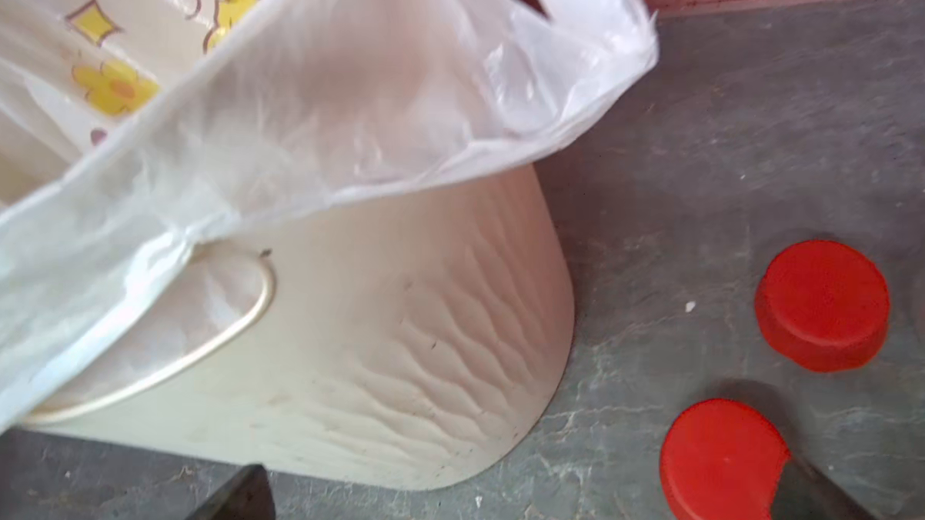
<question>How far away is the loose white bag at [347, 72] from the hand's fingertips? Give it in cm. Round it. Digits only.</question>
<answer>9</answer>
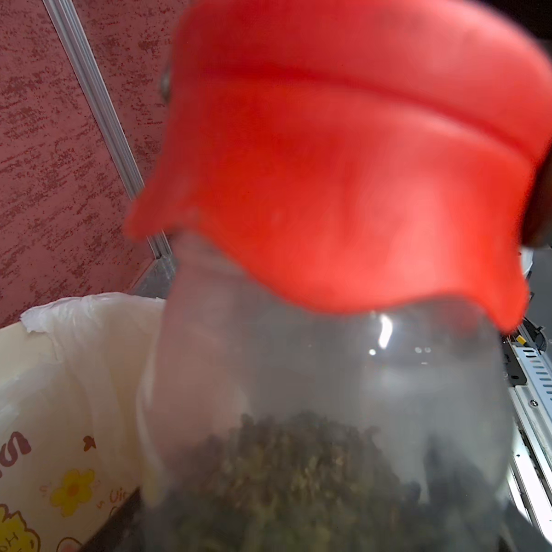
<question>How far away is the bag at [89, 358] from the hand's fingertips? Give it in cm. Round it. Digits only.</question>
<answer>24</answer>
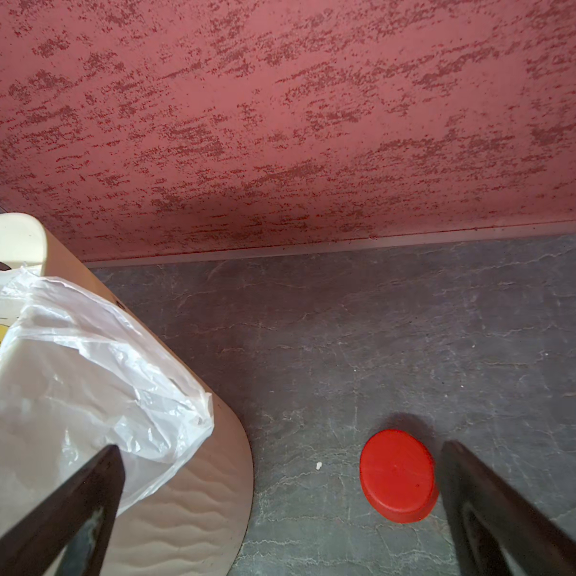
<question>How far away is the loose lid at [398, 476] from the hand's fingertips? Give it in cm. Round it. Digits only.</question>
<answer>25</answer>
